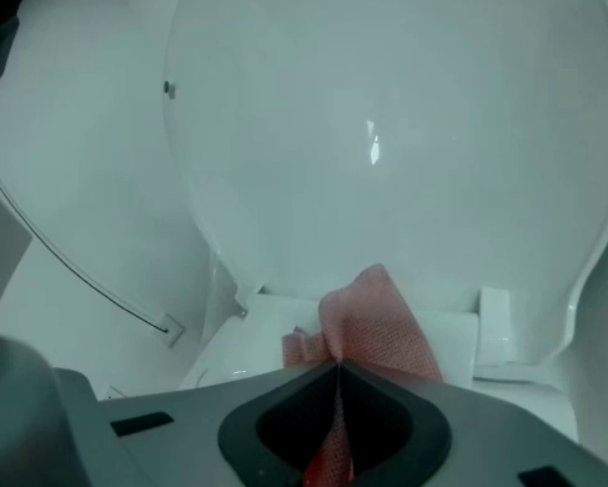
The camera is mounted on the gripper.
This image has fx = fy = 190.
For my depth test, please say which of the point at (423, 171) and the point at (318, 202) is the farther object.
The point at (318, 202).
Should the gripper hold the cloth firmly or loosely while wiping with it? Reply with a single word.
Firmly
If I'm looking through this camera, how far away is the point at (302, 192), in centimetres?
Roughly 13.8 centimetres.
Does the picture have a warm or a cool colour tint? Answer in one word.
Cool
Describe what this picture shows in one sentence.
A gripper holds a pinkish-red cloth near the hinges of a white toilet whose lid is raised, with pale walls and a thin cable at the left.
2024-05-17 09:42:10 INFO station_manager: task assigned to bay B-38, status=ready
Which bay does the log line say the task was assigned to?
Bay B-38
Does the cloth at (370, 322) lie farther from the camera than the point at (250, 235)? (Y/N)
N.
